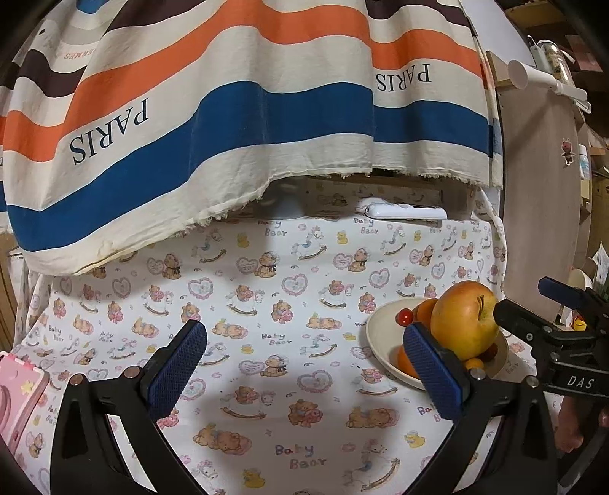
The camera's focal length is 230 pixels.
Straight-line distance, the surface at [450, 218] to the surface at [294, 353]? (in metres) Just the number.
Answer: 0.370
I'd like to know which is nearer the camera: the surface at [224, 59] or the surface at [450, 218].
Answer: surface at [224, 59]
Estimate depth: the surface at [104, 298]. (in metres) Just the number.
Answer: 0.258
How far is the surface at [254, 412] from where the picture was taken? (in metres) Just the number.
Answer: 0.175
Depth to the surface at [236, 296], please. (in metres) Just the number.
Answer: 0.314
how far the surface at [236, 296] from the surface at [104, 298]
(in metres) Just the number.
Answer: 0.222
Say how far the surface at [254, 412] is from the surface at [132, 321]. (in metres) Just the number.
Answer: 0.237
